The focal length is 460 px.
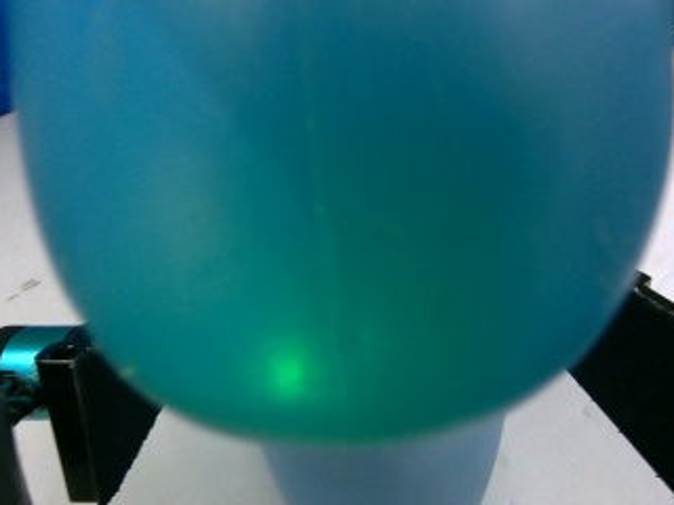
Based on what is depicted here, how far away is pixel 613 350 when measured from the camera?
3.29 inches

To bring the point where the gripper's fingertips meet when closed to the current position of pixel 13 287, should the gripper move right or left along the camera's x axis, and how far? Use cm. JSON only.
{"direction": "left", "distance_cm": 17.2}

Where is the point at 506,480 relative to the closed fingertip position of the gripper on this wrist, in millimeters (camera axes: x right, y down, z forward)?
(50, 68, 37)

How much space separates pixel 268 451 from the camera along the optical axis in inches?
6.41

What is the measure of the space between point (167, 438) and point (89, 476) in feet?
0.372

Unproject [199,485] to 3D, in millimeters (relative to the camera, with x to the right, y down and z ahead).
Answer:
(-49, 82, 159)

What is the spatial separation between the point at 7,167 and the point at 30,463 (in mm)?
215

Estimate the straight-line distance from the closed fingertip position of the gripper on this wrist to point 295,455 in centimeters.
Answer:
8.3

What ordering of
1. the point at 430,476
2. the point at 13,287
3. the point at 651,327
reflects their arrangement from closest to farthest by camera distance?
the point at 651,327 < the point at 430,476 < the point at 13,287

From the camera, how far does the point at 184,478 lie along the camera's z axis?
161 millimetres

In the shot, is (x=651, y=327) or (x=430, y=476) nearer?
(x=651, y=327)

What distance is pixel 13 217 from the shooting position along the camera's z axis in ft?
0.866

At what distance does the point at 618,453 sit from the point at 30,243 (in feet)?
0.948

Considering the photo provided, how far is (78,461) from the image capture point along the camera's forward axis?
0.218 feet

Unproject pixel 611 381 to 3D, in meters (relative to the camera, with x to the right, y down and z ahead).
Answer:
(0.049, 0.023, 0.083)

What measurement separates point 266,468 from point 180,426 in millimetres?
39

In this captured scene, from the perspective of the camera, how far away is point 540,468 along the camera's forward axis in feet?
0.497

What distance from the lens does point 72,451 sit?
66 millimetres

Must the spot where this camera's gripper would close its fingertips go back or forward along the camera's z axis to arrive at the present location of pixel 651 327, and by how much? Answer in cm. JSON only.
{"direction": "back", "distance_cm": 3.7}

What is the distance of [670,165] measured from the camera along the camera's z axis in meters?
0.217

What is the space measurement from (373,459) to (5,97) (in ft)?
1.215

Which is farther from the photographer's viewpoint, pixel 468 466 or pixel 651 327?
pixel 468 466

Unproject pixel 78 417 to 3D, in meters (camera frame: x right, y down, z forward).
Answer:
(-0.038, 0.024, 0.065)

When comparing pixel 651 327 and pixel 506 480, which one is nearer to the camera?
pixel 651 327

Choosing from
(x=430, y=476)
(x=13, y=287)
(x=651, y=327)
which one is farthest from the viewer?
(x=13, y=287)

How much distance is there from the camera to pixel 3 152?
1.015 ft

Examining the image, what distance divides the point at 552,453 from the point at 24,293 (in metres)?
0.245
